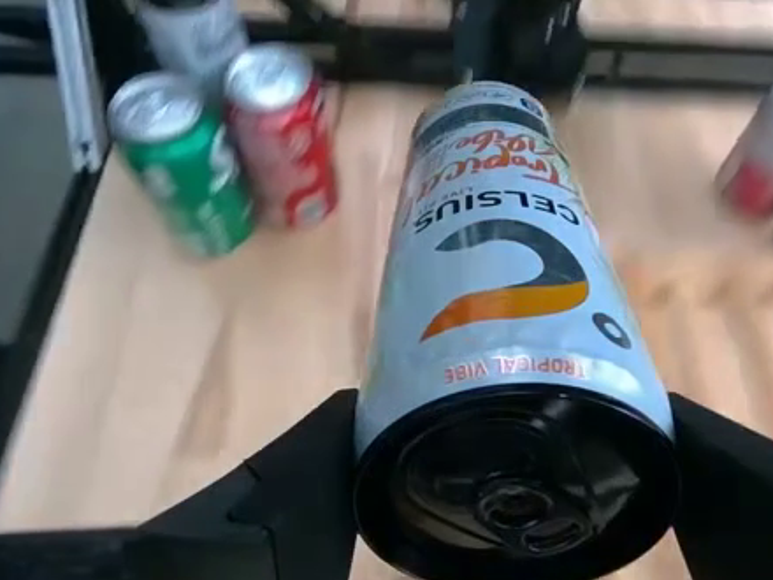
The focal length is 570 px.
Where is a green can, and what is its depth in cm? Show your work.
Pixel: (171, 134)
Opposite edges: (146, 188), (225, 135)
Size in pixels = √((225 − 146)² + (188 − 135)²) = 95 px
Actual size ≈ 6.0 cm
Depth = focal length × actual size / size in pixels = 570 × 6.0 / 95 = 36.0 cm
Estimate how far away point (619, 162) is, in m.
0.53
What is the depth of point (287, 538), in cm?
6.6
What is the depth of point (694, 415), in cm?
9.3
